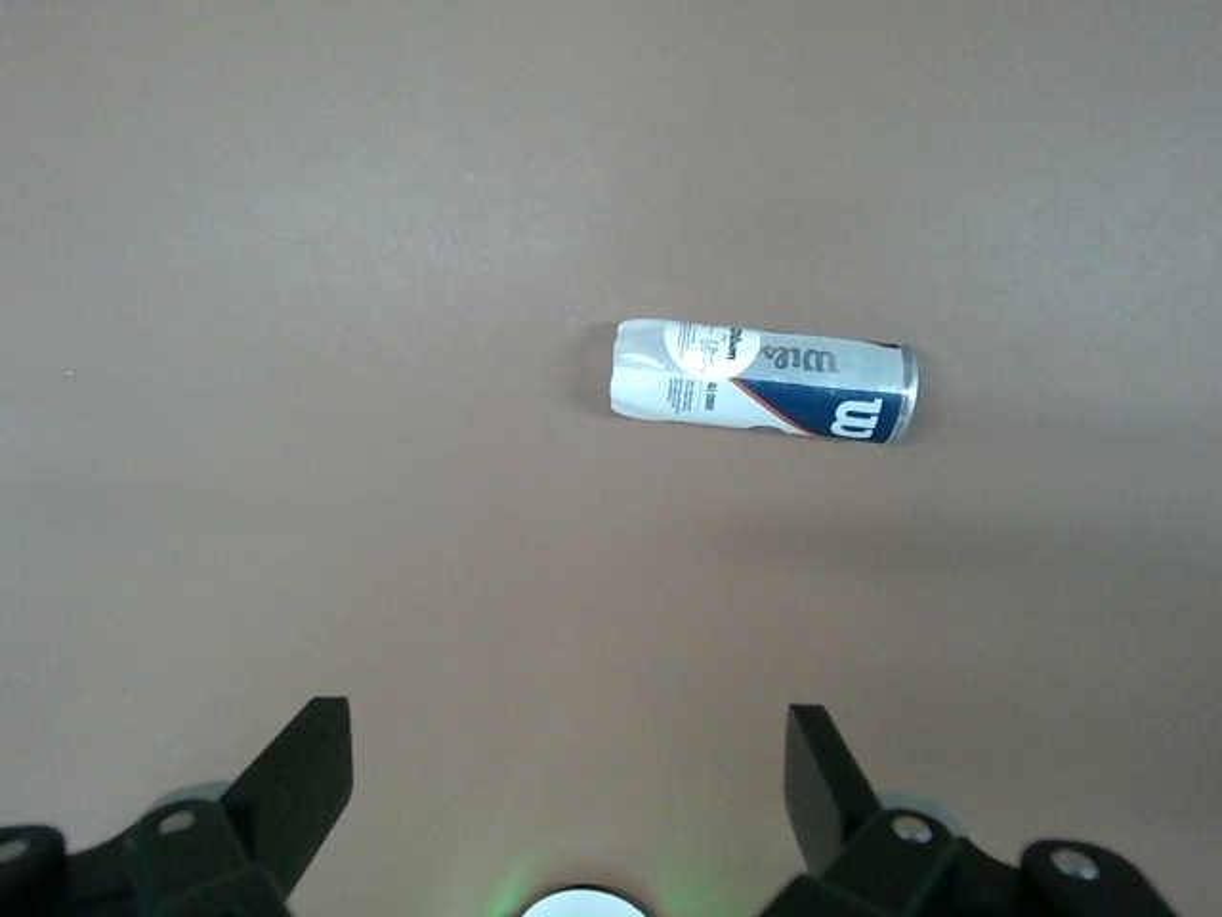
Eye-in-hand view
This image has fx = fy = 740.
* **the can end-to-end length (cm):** 21
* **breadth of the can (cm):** 7
